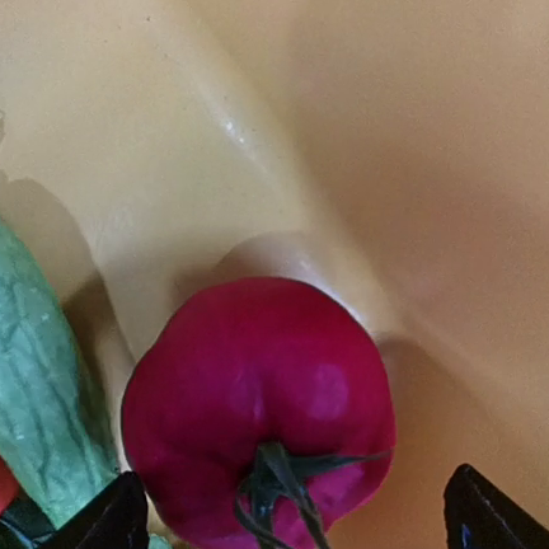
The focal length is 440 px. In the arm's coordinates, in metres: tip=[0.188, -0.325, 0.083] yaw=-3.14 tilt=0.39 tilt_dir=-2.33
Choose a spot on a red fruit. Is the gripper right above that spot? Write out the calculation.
Red fruit: pixel (257, 402)
Spot straight below the gripper: (298, 494)
Error right in the picture ≈ -0.008 m
Error up in the picture ≈ 0.023 m
Picture right, in the arm's axes = (cos(yaw), sin(yaw)) = (cos(-3.14), sin(-3.14)) = (-1.000, -0.002)
Picture up, in the arm's axes = (-sin(yaw), cos(yaw)) = (0.002, -1.000)
Move = error right * picture right + error up * picture up = -0.008 * (-1.000, -0.002) + 0.023 * (0.002, -1.000) = (0.008, -0.023) m
Goal = tip + move = (0.188, -0.325) + (0.008, -0.023) = (0.196, -0.348) m
Length of the move = sqrt(0.008^2 + (-0.023)^2) = 0.024 m
Lined up (within 0.02 m)? 0.024 >= 0.02, so no
